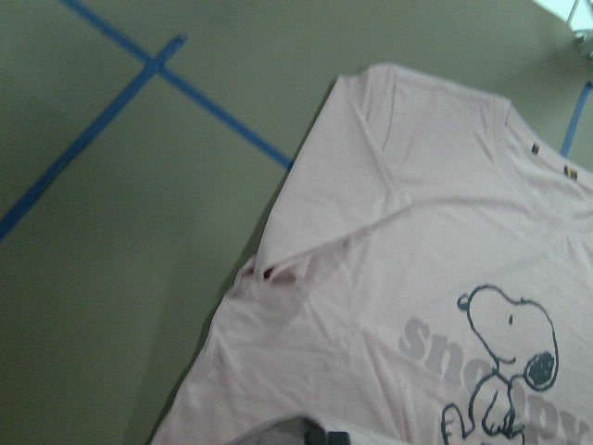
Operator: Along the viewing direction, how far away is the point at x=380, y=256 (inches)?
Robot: 15.3 inches.
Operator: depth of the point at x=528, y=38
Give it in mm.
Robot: 539 millimetres.
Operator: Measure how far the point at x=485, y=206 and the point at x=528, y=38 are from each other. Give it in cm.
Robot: 25.4 centimetres.
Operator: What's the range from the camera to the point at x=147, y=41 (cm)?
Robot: 37.8 centimetres.
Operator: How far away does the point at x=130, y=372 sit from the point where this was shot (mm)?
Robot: 304 millimetres.
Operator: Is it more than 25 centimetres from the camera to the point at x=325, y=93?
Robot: Yep.
